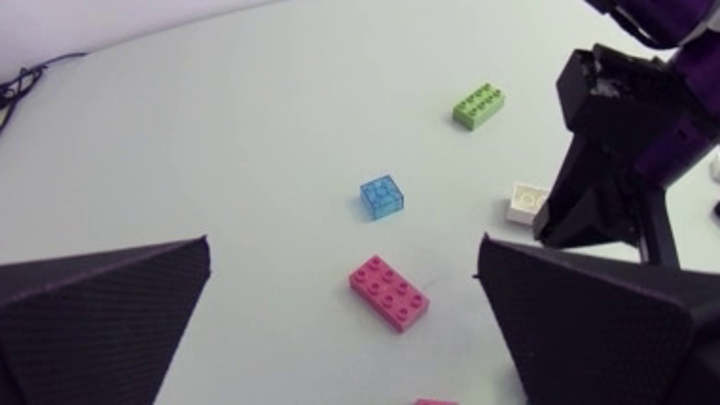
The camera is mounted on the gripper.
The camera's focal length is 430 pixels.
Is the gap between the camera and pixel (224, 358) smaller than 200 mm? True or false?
False.

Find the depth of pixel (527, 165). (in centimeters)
It's about 43.7 cm away.

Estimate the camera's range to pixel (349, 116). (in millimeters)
496 mm.

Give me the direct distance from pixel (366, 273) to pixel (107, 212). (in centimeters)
Roughly 30.0 cm.

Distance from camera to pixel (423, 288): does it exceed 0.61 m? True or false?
False.

